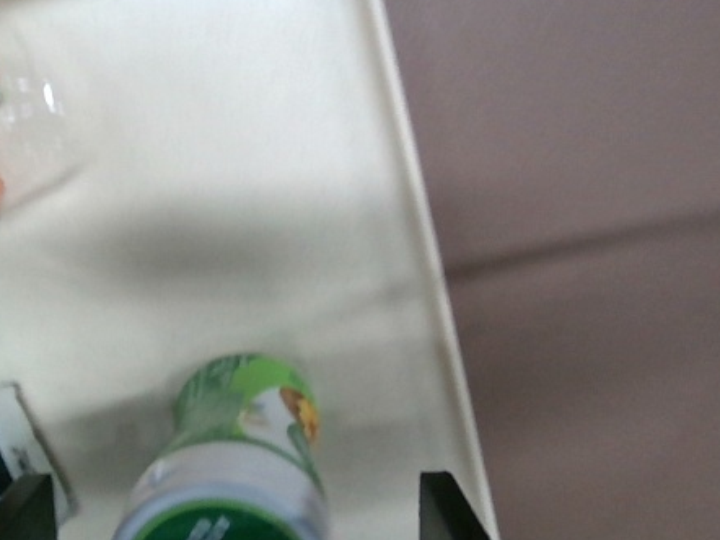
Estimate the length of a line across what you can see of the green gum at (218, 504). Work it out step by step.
Actual span ≈ 4.6 cm
Opposite edges: (131, 504), (326, 504)
Apparent span = 326 − 131 = 195 px
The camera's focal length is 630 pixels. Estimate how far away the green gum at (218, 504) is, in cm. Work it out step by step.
Distance = focal length × actual span / apparent span = 630 × 4.6 / 195 = 14.9 cm
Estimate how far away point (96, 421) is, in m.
0.228
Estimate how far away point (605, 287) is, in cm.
21.4
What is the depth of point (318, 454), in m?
0.229
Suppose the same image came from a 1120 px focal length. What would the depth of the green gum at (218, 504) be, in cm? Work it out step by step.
Distance = focal length × actual span / apparent span = 1120 × 4.6 / 195 = 26.4 cm
